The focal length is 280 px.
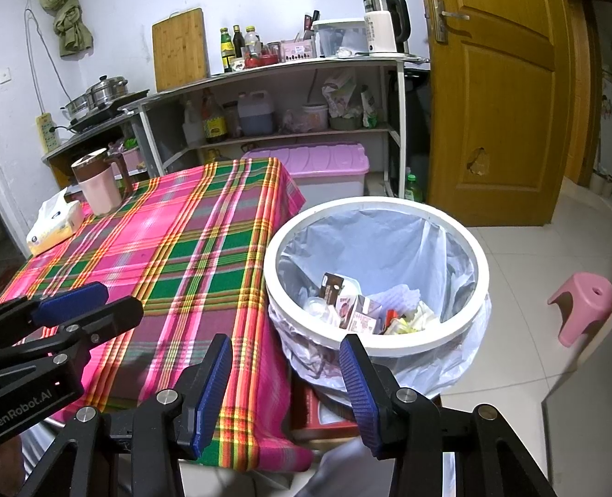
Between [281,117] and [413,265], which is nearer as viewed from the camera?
[413,265]

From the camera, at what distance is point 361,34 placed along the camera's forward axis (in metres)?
0.894

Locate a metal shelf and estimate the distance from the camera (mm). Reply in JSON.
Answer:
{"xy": [272, 138], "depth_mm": 1224}

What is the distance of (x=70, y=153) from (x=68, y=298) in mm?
1594

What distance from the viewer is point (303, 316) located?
23.2 cm

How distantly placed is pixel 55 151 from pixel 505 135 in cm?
212.5

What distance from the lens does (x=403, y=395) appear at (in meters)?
0.073

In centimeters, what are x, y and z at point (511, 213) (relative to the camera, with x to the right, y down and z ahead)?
(100.9, -19.1, 111.9)

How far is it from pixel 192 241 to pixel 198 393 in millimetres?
319

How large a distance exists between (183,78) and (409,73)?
109.6 cm

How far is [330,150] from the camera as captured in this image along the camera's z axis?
1161 millimetres

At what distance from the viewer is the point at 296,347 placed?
0.823 feet

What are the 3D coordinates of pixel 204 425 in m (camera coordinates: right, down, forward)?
(-0.028, 0.050, 0.065)

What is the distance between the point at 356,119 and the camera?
117.1cm

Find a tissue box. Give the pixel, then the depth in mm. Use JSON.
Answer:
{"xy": [52, 226], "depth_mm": 410}

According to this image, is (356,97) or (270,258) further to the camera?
(356,97)

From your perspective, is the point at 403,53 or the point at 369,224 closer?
the point at 369,224

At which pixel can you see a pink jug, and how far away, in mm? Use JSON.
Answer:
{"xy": [99, 184], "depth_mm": 462}

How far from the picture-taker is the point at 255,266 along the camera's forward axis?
305mm

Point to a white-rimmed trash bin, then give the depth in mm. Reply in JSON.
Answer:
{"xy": [482, 266], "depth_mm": 254}

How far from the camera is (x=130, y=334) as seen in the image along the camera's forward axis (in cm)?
23.9

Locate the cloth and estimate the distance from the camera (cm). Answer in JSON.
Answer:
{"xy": [203, 256], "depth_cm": 33.2}

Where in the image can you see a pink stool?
(583,305)
